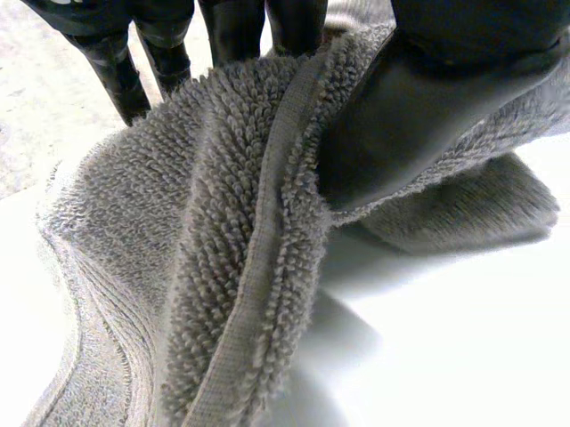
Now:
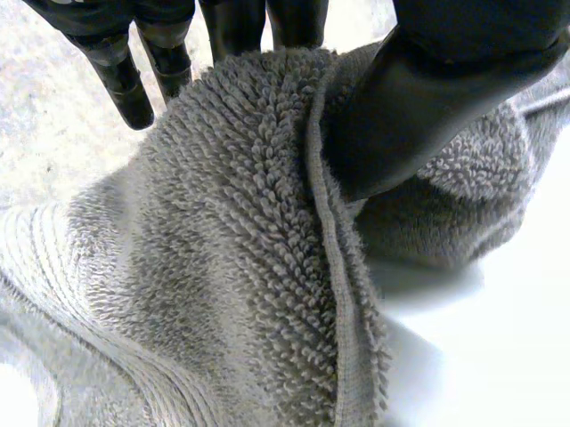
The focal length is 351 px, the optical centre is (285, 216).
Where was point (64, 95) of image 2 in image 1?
[22, 53]
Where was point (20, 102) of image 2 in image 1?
out of view
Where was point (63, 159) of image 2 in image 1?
[16, 122]
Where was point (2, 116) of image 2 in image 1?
out of view
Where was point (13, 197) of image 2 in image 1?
out of view
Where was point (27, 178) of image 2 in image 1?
out of view
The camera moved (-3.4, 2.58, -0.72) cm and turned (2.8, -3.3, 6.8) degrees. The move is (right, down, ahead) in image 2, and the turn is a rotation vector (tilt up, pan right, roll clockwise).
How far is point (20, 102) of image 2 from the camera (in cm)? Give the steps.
Match in image 1: out of view, so can't triangulate
Estimated depth: about 57.0 cm
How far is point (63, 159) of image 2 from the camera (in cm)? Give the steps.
Match in image 1: (16, 122)
Lens distortion: small
With the camera's turn undone = (16, 122) rotated by (-2.8, 3.3, -6.8) degrees = (41, 173)
Disparity in x = 41 - 63 = -22 px
Pixels from centre = 41 - 285 = -244 px
Depth = (focal length * move right - pixels from centre * move ahead) / disparity = (351 * (-3.4) - (-244) * (-0.72)) / (-22) = (-1193.4 - 175.68) / (-22) = -1369.08 / (-22) = 62.2 cm
